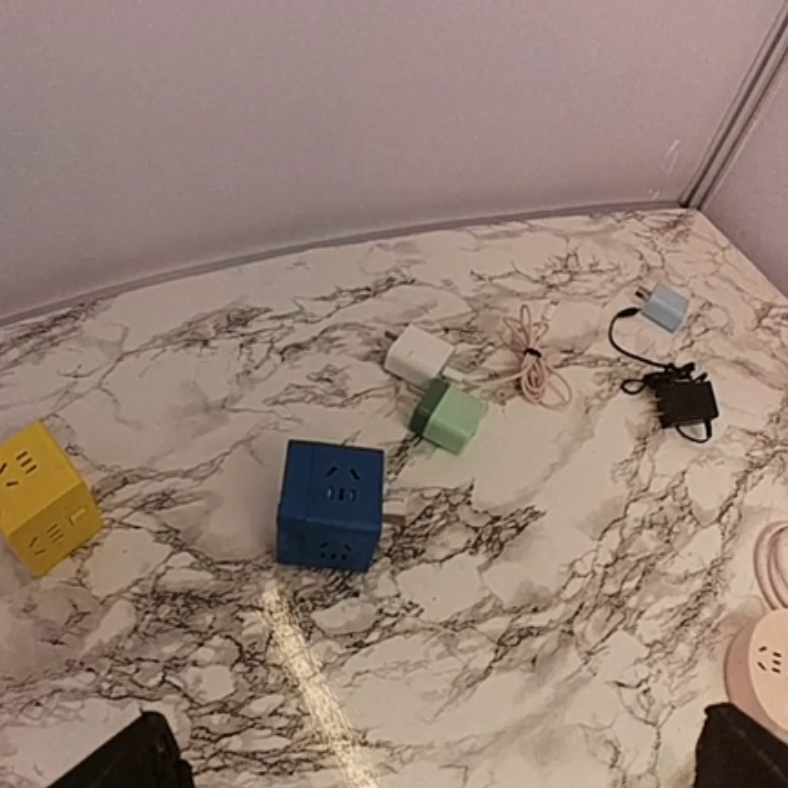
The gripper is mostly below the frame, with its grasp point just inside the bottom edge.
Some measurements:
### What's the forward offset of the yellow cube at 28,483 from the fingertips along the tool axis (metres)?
0.197 metres

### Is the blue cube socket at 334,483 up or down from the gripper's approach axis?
Down

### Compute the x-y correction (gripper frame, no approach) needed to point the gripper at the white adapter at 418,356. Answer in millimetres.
Left by 13 millimetres; down by 55 millimetres

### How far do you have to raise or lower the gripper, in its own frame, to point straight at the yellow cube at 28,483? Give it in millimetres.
Down by 64 millimetres

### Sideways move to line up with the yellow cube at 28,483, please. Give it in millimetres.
Left by 234 millimetres

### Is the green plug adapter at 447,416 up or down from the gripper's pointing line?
Down

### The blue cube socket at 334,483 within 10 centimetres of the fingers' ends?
No

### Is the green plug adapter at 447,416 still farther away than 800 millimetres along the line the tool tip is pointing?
No

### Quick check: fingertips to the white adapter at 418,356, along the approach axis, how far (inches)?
15.3 inches

